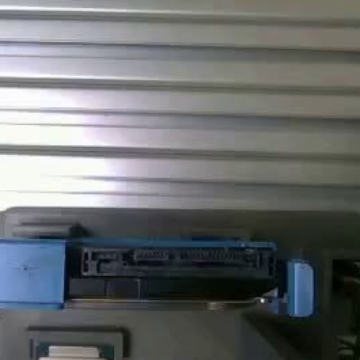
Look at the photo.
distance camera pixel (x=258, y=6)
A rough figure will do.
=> 13 inches or so.
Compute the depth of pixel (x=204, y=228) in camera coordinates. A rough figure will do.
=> 13 inches or so.
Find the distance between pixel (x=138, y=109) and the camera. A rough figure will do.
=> Around 13 inches.
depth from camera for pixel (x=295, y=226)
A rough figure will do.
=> The depth is 13 inches.
